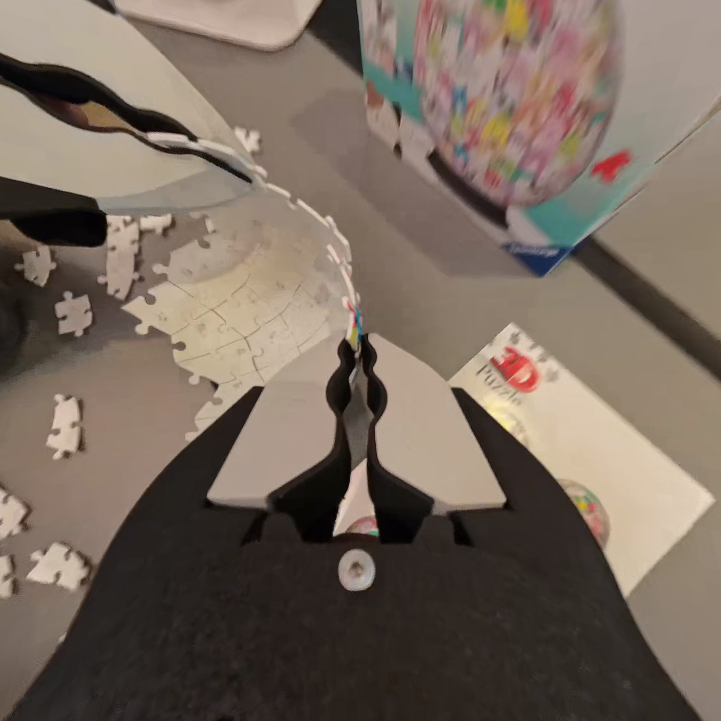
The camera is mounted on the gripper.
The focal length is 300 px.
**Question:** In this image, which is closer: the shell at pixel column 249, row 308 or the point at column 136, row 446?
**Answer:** shell at pixel column 249, row 308

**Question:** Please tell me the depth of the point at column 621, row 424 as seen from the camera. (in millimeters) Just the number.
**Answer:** 188

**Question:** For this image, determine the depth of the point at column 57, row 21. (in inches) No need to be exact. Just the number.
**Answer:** 4

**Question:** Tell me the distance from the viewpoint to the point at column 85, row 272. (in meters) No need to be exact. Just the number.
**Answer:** 0.25

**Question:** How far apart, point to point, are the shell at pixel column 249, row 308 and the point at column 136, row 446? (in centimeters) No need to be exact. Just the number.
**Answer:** 13

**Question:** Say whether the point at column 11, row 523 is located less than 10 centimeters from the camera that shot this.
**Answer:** no

